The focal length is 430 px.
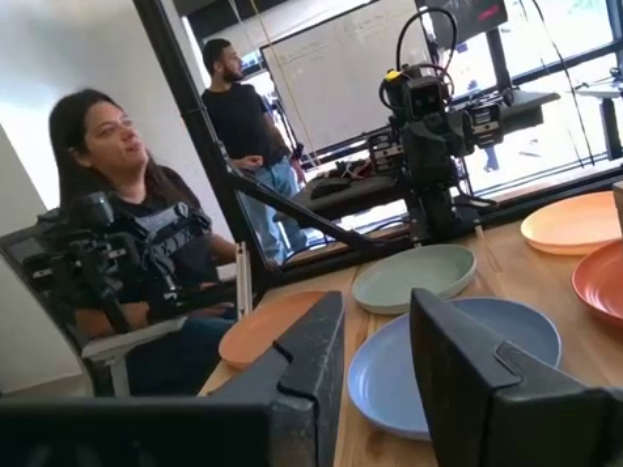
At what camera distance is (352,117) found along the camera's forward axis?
3.32 m

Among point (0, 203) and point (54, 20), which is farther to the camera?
point (54, 20)

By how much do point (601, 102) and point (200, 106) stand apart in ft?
8.51

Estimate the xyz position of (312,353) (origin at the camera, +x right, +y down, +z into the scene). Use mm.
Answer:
(0, 20, 70)

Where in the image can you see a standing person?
[237,123]

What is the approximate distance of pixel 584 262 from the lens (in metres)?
0.45

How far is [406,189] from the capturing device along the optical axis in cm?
76.9

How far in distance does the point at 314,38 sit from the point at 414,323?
3472 mm

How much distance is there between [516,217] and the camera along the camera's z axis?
0.72 metres

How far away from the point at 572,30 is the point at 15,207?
4112mm

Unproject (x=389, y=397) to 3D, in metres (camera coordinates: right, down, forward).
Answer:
(0.075, 0.157, 0.401)

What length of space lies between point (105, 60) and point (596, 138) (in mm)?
3545

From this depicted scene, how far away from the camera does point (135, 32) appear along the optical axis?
342.9 cm

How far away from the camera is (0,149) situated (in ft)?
8.01

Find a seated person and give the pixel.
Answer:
(113, 139)

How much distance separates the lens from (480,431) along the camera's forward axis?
0.06 meters

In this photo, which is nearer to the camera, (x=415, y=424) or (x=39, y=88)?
(x=415, y=424)

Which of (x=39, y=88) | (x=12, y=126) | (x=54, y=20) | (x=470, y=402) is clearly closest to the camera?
(x=470, y=402)

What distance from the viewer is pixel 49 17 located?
112.37 inches
